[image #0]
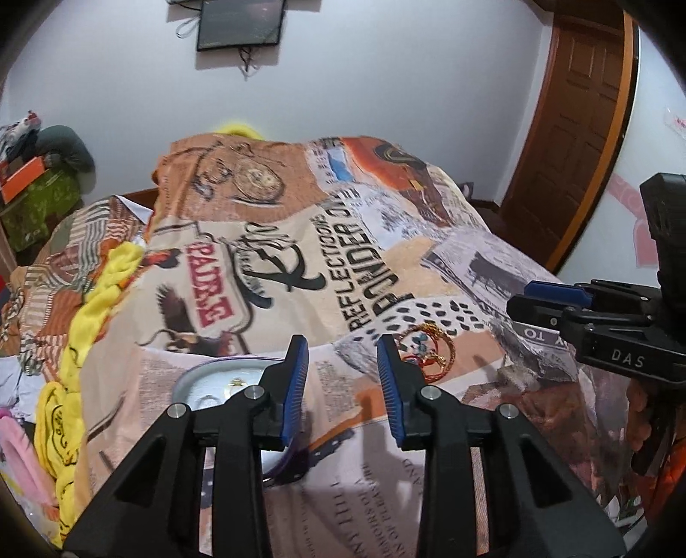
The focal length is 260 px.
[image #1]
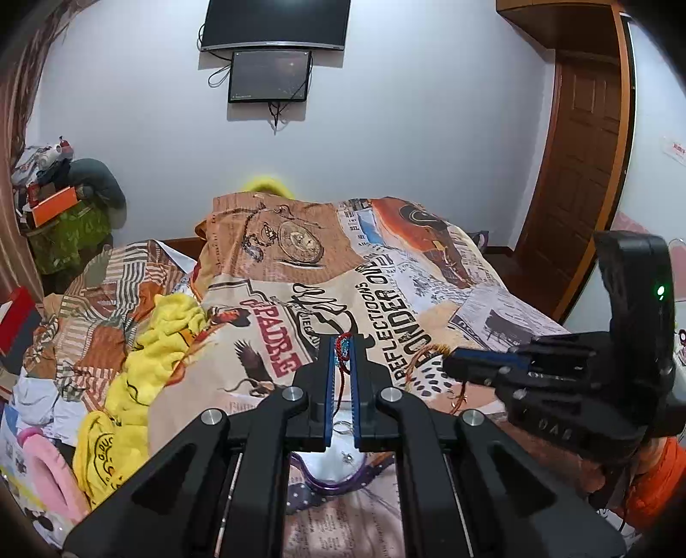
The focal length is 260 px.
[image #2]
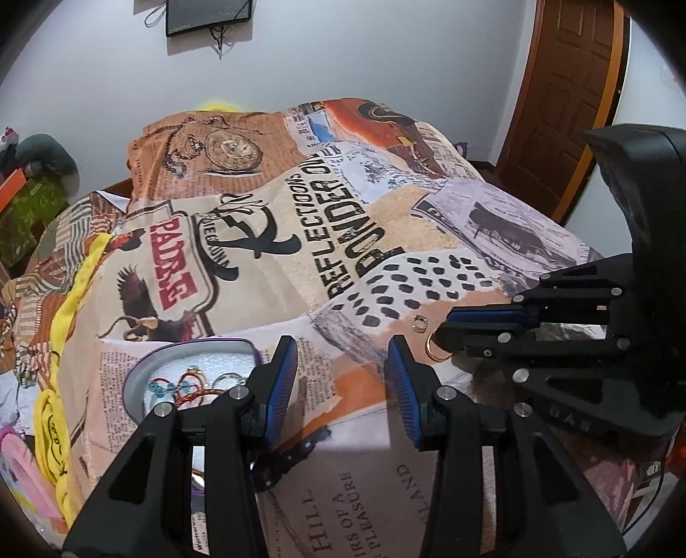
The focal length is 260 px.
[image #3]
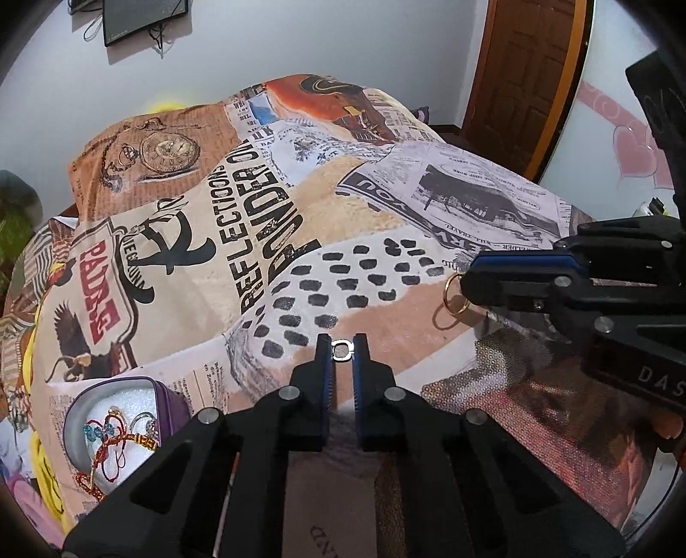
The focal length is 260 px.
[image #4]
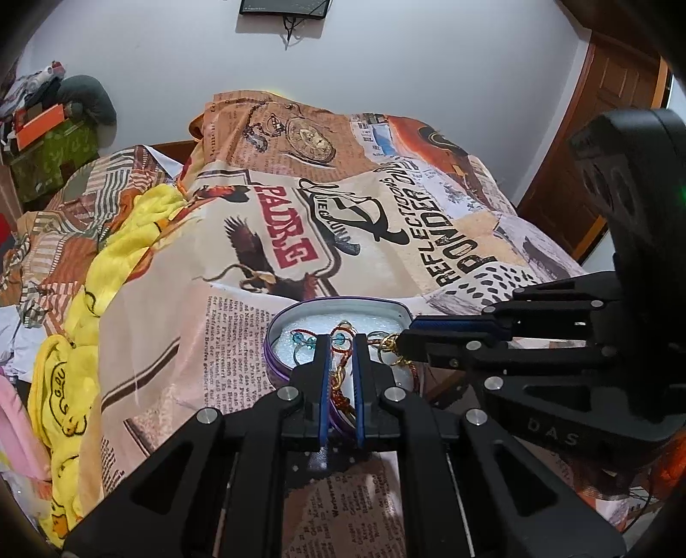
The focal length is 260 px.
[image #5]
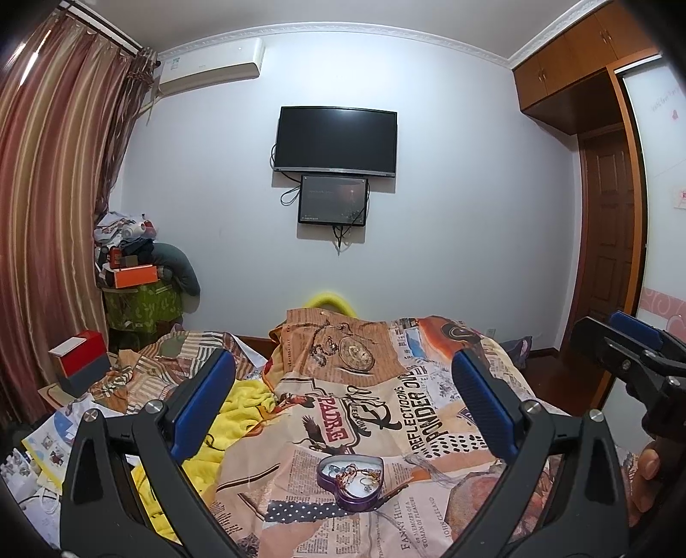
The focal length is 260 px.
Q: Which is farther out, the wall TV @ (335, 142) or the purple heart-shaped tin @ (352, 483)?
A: The wall TV.
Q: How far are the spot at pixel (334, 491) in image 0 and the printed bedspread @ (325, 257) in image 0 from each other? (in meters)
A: About 0.255 m.
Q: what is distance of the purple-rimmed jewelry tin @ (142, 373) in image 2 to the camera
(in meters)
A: About 0.130 m.
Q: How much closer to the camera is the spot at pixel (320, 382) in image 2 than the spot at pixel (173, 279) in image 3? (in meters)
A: 0.033 m.
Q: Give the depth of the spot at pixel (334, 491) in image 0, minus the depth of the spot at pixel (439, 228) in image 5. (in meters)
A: -1.505 m.
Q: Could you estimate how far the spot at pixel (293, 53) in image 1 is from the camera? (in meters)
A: About 0.932 m.
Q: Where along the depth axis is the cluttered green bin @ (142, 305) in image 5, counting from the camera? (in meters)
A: About 1.184 m.
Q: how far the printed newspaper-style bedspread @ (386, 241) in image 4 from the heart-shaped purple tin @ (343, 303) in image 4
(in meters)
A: About 0.112 m.
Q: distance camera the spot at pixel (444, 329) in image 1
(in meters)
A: About 0.354 m.
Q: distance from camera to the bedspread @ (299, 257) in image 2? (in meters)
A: About 0.240 m.
